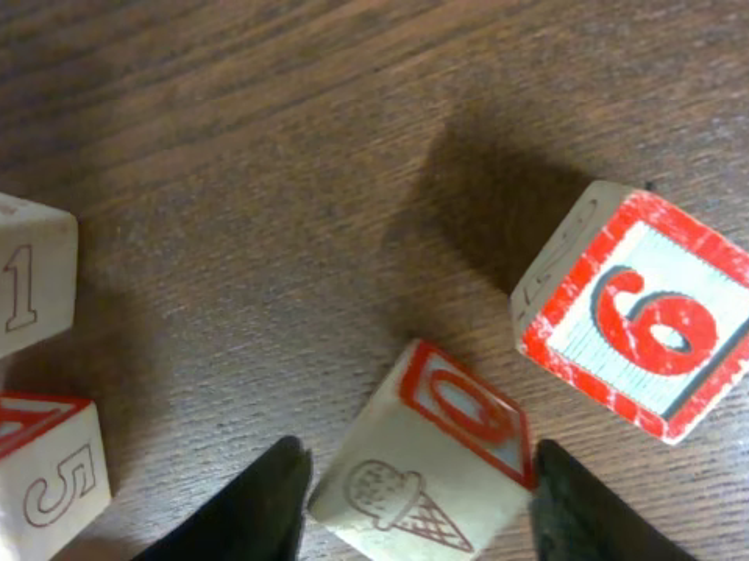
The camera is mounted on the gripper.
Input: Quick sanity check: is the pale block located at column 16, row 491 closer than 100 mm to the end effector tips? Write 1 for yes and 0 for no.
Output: 1
